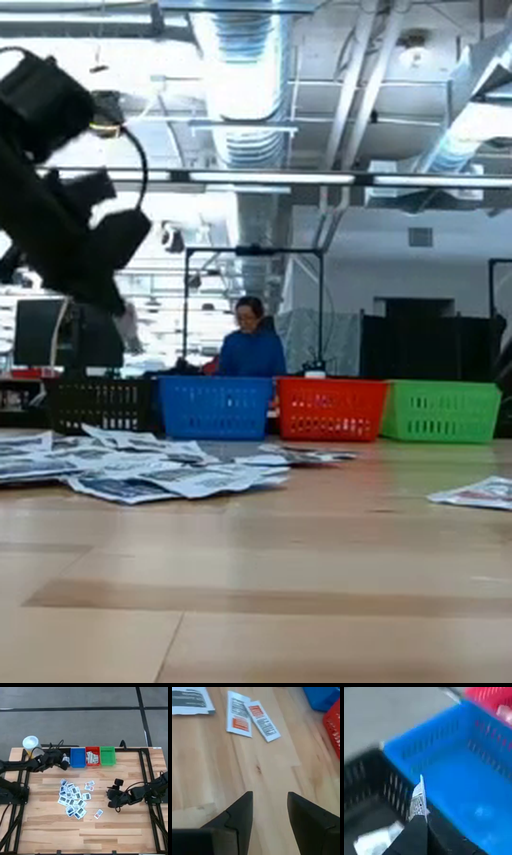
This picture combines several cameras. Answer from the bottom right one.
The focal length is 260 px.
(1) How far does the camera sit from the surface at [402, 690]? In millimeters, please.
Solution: 1825 mm.
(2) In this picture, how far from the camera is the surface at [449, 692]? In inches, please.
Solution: 72.2 in.
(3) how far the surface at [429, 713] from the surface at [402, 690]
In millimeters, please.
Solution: 297 mm.
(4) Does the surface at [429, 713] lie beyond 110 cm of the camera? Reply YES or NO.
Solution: YES.
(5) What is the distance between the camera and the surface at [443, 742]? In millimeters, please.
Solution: 279 mm.
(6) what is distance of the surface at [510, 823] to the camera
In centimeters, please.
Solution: 24.7 cm.
